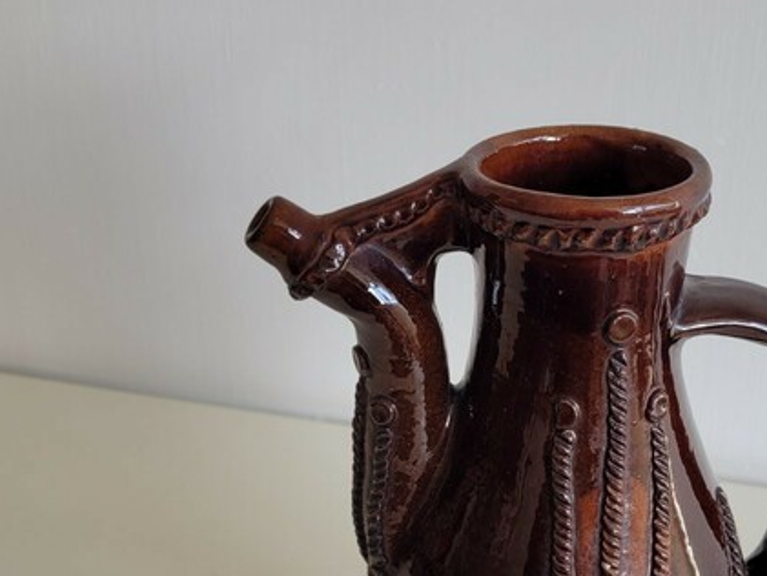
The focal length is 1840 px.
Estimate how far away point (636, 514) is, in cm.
56.6
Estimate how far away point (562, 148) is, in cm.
60.1
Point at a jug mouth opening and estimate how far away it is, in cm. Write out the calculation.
Position in the image: (587, 175)
Edges: (461, 170), (711, 181)
Span in the image = sqrt((711 - 461)^2 + (181 - 170)^2) = 250 px
Real span ≈ 8.0 cm
Depth = focal length * real span / span in the image = 1840 * 8.0 / 250 = 58.9 cm
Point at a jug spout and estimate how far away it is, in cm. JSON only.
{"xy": [388, 339], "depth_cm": 58.3}
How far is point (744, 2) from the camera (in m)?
0.771
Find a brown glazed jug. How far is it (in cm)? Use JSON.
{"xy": [554, 482], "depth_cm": 55.9}
